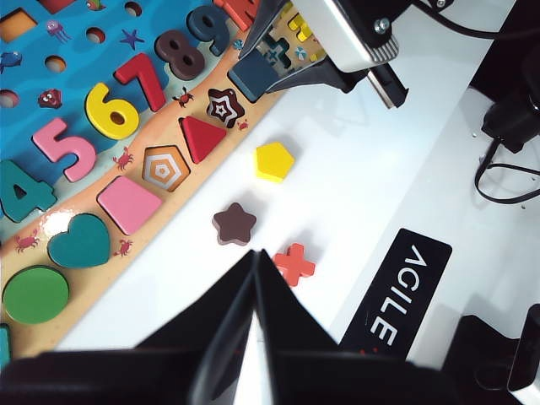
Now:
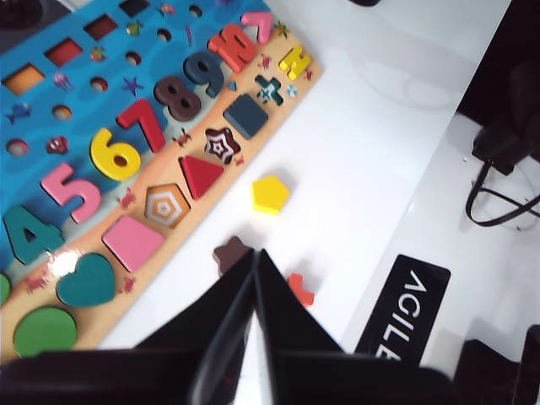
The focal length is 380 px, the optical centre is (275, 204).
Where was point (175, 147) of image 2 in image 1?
[176, 106]
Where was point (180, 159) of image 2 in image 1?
[181, 119]
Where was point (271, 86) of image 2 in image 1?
[279, 47]
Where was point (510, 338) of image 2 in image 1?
[507, 315]
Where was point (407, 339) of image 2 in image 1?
[405, 312]
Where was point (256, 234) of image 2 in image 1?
[258, 201]
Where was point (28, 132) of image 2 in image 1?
[19, 82]
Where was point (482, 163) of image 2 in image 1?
[491, 139]
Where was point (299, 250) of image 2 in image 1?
[300, 220]
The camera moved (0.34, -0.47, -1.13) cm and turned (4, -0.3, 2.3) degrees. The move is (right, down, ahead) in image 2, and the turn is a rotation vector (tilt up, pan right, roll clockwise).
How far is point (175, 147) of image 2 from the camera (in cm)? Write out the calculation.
Match in image 1: (176, 106)
Lens distortion: small
Corrected for the turn = (176, 106) rotated by (-4, 0.3, -2.3) degrees = (176, 138)
Shift in y = 138 - 147 = -9 px, too small to triangulate
Depth: about 31.5 cm
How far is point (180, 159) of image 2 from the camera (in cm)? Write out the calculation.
Match in image 1: (181, 119)
Lens distortion: small
Corrected for the turn = (181, 119) rotated by (-4, 0.3, -2.3) degrees = (182, 150)
Shift in y = 150 - 159 = -9 px, too small to triangulate
Depth: about 31.5 cm
